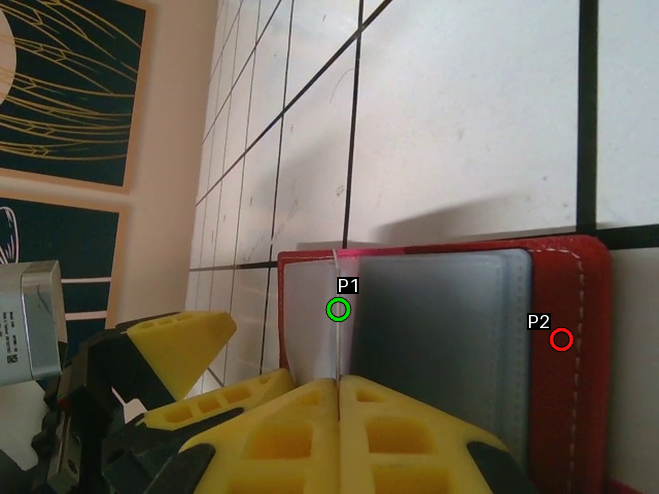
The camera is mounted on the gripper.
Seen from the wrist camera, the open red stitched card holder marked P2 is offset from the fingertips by 1.6 in right.
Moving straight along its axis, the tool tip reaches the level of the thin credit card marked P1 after 2.1 in.
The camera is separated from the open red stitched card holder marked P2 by 3.0 in.
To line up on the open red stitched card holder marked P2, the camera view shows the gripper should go up.
